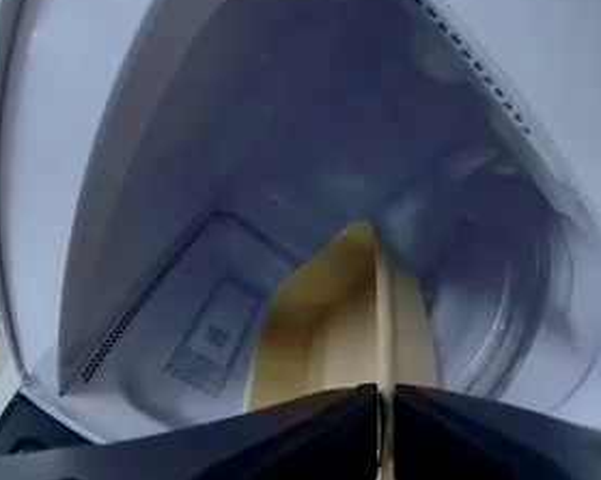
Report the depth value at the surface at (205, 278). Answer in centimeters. 36.7 centimeters
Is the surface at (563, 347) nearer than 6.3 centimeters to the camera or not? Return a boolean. False
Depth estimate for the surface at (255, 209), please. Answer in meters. 0.409 meters
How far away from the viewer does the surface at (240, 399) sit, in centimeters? 31.1 centimeters
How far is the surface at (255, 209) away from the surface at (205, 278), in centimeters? 10.2 centimeters
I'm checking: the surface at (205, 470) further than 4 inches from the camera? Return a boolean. False
